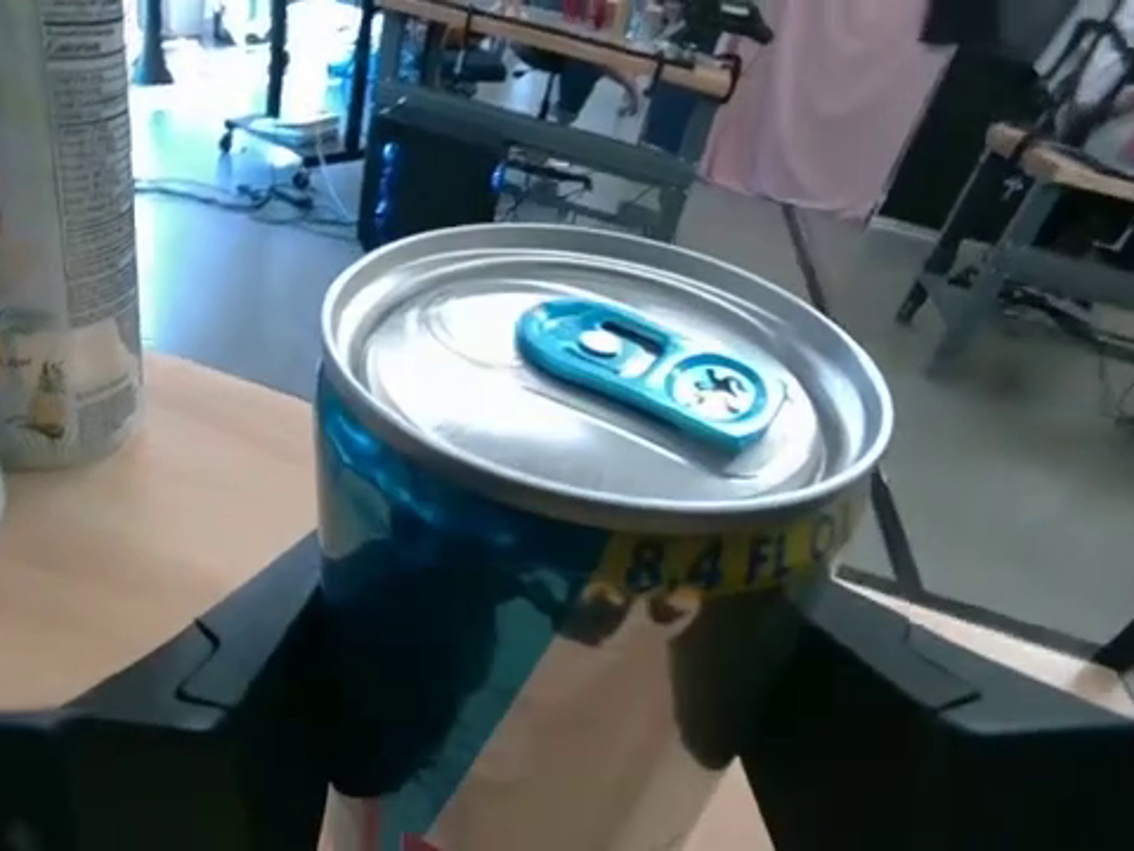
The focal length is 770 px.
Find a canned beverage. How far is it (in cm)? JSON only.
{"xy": [605, 417], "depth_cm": 6.6}
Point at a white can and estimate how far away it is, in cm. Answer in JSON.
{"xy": [27, 55], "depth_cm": 16.8}
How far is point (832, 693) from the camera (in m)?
0.071
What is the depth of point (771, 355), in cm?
8.0
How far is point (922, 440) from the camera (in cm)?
247.1
